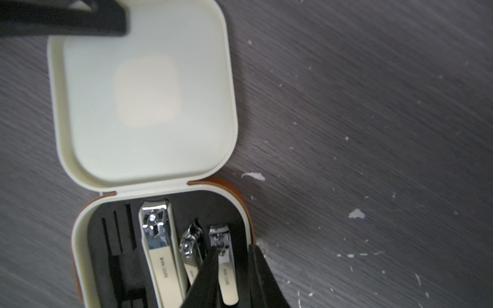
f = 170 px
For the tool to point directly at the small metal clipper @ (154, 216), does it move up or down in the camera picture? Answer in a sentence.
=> In this camera frame, the fingers aim at the small metal clipper @ (154, 216) once they move up.
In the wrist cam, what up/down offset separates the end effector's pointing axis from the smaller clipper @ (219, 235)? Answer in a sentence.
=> In end-effector coordinates, the vertical delta from the gripper's pointing axis to the smaller clipper @ (219, 235) is 3 mm up.
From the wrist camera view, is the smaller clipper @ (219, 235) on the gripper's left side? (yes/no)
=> yes
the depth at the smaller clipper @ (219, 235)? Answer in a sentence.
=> The scene depth at the smaller clipper @ (219, 235) is 102 mm.
